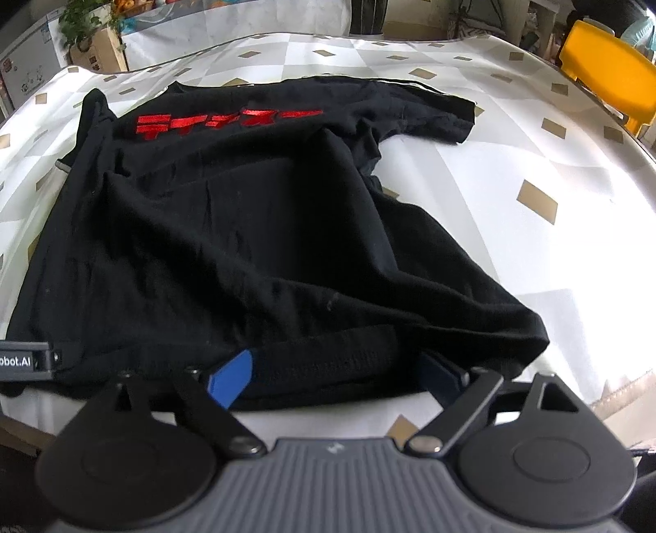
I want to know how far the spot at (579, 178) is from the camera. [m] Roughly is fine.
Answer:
0.28 meters
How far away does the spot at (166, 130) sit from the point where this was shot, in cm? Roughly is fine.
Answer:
29 centimeters
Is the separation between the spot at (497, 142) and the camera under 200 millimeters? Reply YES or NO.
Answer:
NO
